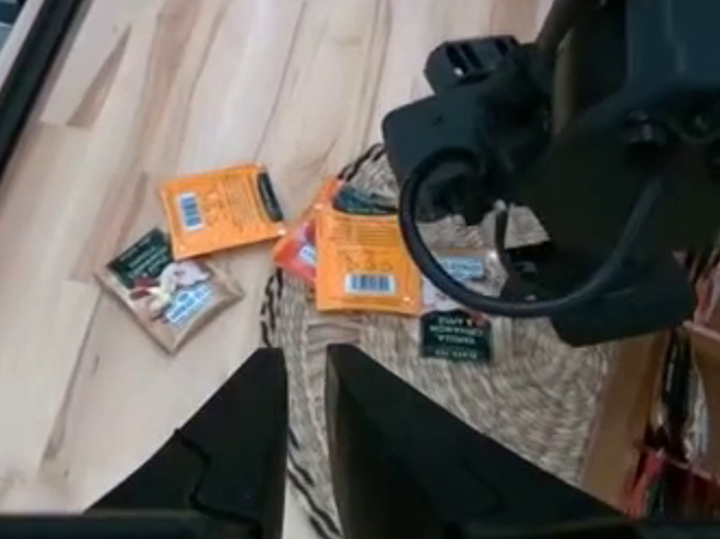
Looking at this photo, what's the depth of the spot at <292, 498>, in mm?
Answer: 393mm
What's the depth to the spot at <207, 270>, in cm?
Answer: 44.4cm
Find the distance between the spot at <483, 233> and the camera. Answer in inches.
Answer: 19.0in
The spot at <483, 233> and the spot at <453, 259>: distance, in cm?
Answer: 3.3cm
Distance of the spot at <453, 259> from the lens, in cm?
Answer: 46.3cm
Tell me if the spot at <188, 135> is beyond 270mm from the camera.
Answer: yes
